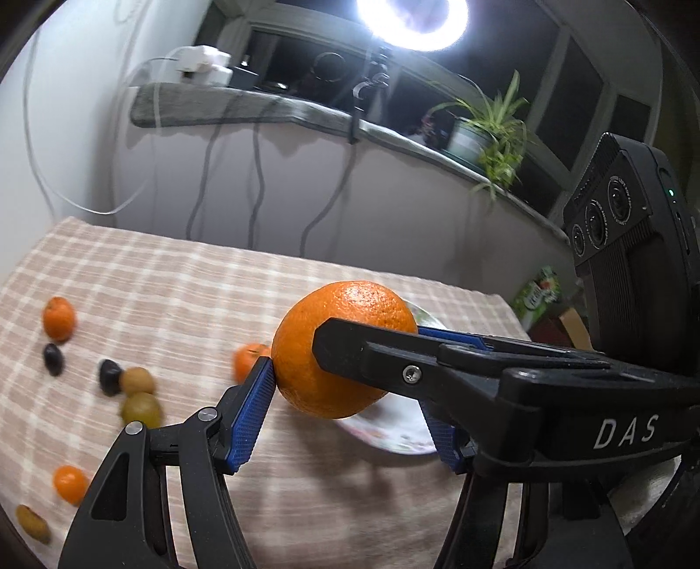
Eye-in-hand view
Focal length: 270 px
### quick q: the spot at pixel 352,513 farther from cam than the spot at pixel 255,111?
Nope.

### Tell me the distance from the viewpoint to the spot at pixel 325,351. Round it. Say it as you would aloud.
Nine centimetres.

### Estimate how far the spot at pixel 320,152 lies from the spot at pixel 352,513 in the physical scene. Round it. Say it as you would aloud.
Fifty centimetres.

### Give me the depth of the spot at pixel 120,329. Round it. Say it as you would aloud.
Eighteen centimetres.

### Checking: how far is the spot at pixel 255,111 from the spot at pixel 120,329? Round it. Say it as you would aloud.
Thirty-eight centimetres.

